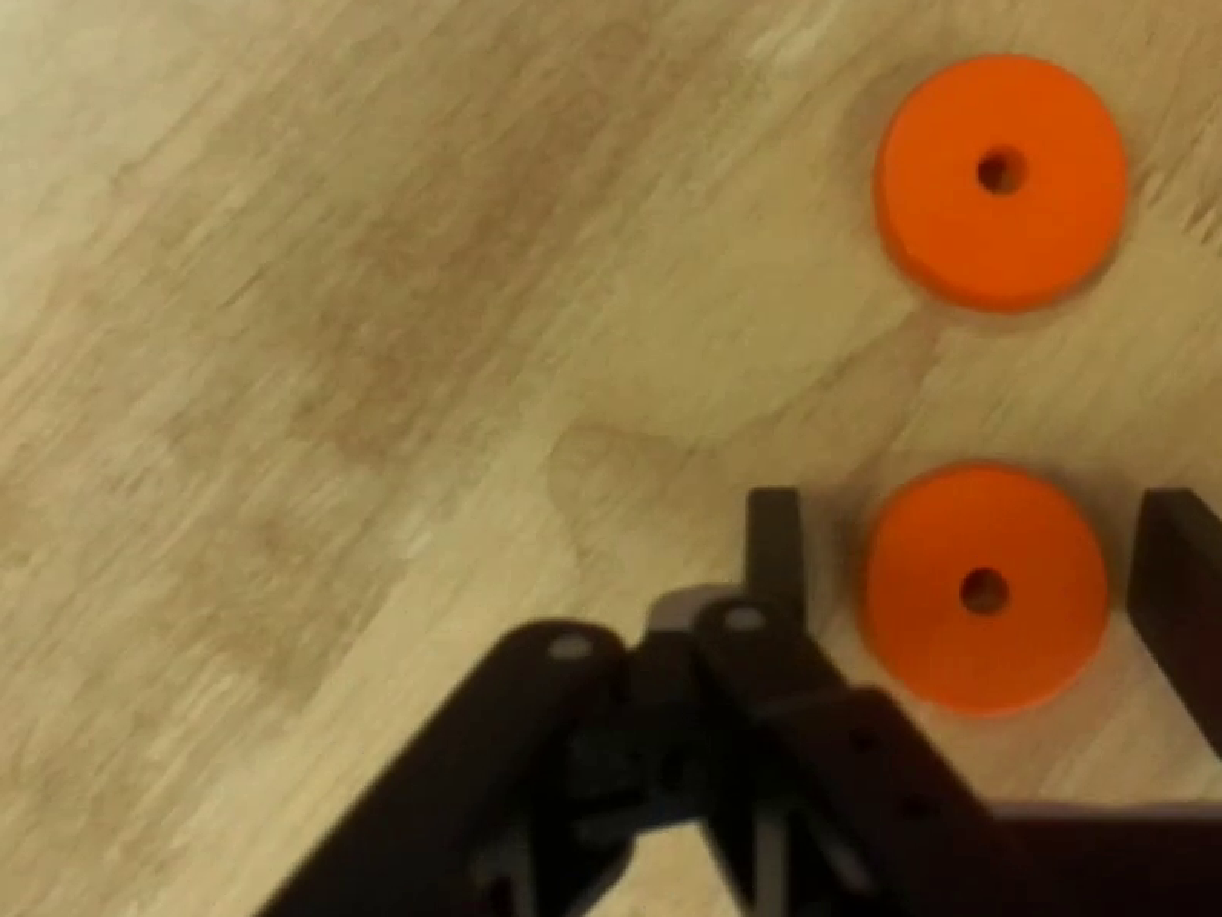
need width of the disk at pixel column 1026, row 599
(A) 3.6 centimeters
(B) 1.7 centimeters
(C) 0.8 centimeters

A

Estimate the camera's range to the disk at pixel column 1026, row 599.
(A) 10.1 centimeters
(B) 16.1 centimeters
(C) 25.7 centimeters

B

